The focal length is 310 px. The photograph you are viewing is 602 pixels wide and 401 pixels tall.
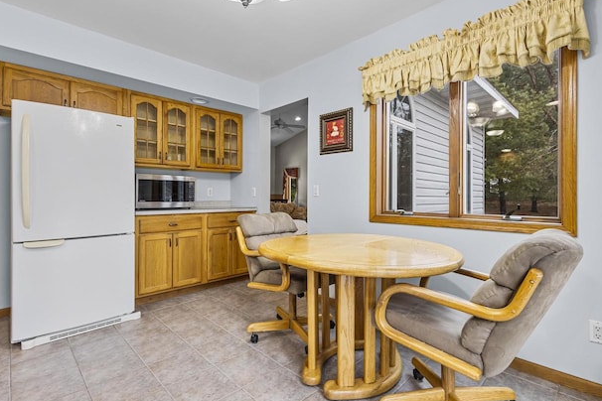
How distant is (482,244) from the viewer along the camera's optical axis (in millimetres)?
2082

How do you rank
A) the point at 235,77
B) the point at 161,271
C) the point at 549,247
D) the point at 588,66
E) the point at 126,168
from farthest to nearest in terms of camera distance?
the point at 235,77
the point at 161,271
the point at 126,168
the point at 588,66
the point at 549,247

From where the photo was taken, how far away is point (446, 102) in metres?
2.50

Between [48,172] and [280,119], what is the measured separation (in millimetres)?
5849

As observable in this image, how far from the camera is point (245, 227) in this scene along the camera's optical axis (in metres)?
2.45

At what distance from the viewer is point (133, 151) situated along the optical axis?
2.69 meters

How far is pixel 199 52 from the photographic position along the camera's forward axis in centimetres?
305

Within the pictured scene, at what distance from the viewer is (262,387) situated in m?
1.73

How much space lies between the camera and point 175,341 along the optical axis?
2272mm

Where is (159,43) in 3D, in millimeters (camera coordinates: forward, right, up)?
(2870, -1332, 1482)

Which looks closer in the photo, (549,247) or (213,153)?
(549,247)

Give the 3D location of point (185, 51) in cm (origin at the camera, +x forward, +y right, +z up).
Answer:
(303, -115, 148)

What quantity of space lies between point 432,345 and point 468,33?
1.96m

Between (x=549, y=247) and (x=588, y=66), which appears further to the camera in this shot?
(x=588, y=66)

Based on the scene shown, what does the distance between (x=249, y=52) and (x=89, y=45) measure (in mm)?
1389

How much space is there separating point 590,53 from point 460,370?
1819mm

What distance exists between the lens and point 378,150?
8.81 feet

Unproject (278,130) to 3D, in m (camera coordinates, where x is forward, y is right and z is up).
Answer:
(9.00, -0.66, 2.06)

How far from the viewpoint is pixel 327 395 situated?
1.62m

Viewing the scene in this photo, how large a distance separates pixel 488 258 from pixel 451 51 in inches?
56.5

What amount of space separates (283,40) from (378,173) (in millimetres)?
1502

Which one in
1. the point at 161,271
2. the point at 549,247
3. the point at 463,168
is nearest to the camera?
the point at 549,247

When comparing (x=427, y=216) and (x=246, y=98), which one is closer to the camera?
(x=427, y=216)
